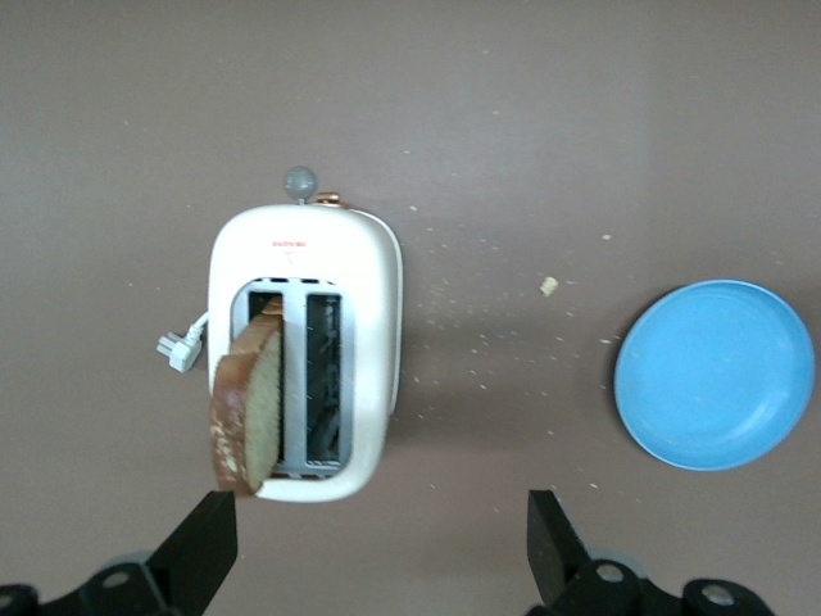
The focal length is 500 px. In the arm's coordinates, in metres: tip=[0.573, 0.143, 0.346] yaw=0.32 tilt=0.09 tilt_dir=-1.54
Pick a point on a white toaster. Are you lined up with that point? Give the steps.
White toaster: at (302, 348)
Going straight down, the gripper lands at: (413, 313)
Offset right in the image ≈ -0.077 m
Offset up in the image ≈ 0.003 m
Image right, in the arm's axes = (cos(yaw), sin(yaw)) = (cos(0.32), sin(0.32)) = (0.949, 0.315)
Image up, in the arm's axes = (-sin(yaw), cos(yaw)) = (-0.315, 0.949)
Move = offset right × image right + offset up × image up = -0.077 × (0.949, 0.315) + 0.003 × (-0.315, 0.949) = (-0.074, -0.021) m
New position = tip + move = (0.573, 0.143) + (-0.074, -0.021) = (0.499, 0.122) m
Distance to move = √((-0.074)² + (-0.021)²) = 0.077 m
Lined up (within 0.02 m)? 0.077 ≥ 0.02, so no
